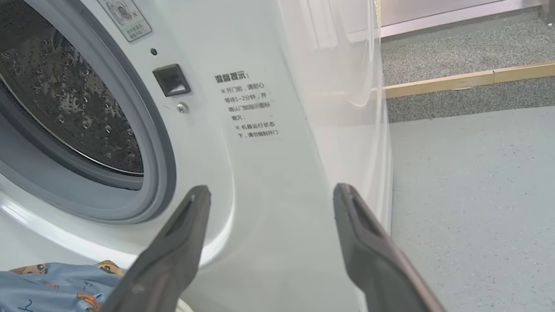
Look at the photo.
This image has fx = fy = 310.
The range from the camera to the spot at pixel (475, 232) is 59 centimeters.
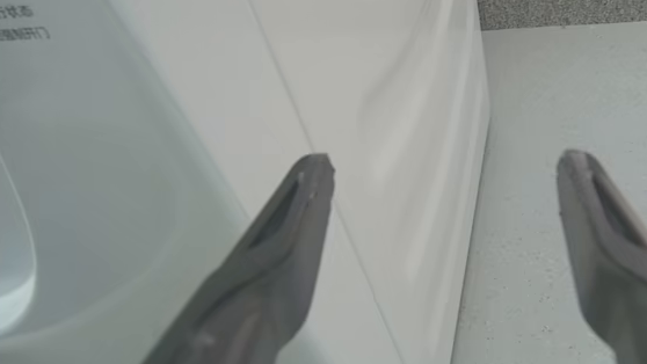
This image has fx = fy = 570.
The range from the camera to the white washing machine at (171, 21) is 16 centimeters.
